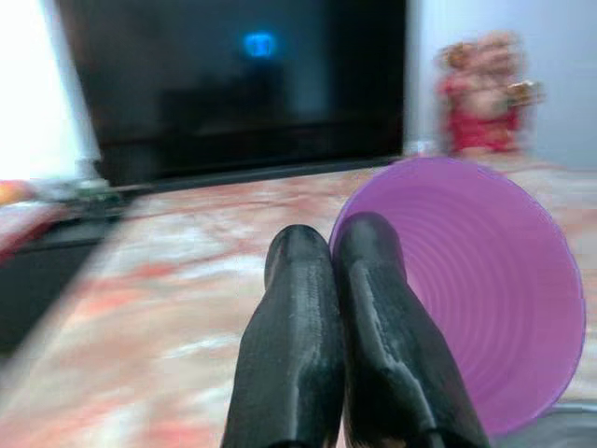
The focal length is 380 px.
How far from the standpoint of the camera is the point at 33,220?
0.741 m

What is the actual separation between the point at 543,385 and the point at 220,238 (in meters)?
0.516

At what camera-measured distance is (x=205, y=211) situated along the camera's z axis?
0.720 meters

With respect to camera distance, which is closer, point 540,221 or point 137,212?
point 540,221

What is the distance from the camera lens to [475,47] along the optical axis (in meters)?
1.243

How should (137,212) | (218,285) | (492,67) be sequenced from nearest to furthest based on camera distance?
(218,285)
(137,212)
(492,67)

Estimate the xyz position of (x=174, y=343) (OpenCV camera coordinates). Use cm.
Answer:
(-11.7, 11.0, 35.6)

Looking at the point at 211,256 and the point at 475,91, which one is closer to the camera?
the point at 211,256

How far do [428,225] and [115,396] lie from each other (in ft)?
0.941

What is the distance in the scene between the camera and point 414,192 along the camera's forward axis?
0.127 metres

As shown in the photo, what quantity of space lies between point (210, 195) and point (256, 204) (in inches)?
5.70

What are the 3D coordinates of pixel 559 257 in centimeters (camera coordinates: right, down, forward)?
(7.6, 0.9, 10.9)

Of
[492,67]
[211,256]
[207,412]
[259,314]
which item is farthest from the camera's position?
[492,67]

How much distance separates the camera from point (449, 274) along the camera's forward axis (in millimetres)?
137

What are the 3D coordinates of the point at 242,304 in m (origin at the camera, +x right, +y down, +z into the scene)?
(-0.061, 0.085, 0.408)

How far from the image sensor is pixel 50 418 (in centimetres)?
28.4

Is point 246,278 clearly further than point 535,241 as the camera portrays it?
Yes

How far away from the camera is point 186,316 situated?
15.50 inches

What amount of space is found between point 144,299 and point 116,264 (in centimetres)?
12.0

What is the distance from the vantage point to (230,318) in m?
0.386

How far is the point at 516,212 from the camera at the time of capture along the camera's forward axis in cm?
11.7

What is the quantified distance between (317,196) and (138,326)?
45.4 cm

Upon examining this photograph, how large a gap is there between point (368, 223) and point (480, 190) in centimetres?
4.7
